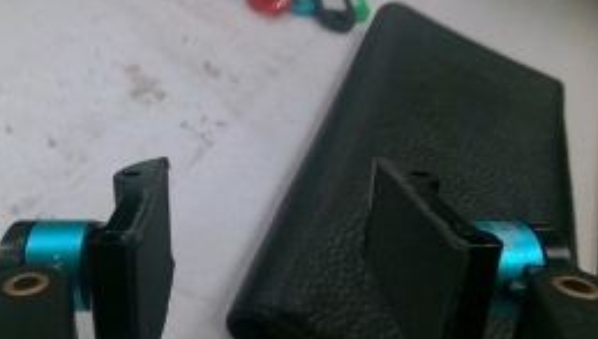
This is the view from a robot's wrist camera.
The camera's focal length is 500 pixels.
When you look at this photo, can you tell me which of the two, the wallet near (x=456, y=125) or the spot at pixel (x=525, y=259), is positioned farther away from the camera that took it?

That's the wallet near (x=456, y=125).

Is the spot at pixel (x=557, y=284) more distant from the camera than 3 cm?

Yes

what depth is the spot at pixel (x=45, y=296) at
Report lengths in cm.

6.2 cm or so.

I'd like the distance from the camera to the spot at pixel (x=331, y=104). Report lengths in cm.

21.2 cm, roughly.

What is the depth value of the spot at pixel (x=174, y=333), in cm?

It's about 12.5 cm away.

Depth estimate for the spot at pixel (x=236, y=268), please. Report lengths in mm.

I'd estimate 145 mm.

